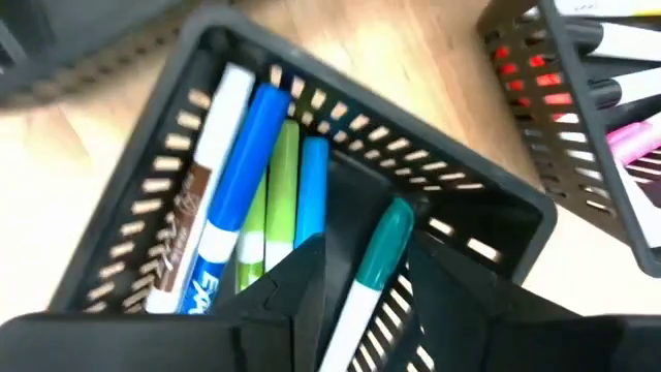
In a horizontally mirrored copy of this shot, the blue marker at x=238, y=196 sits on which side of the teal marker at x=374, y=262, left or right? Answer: Right.
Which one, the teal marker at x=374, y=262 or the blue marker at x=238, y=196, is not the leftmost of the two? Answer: The teal marker.
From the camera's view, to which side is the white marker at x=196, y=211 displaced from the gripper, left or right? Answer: Left.
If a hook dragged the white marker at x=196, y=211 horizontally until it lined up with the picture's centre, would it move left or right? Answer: Right.
